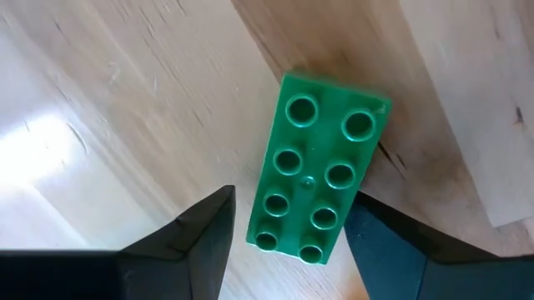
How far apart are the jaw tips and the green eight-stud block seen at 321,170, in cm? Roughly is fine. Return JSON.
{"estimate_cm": 3}
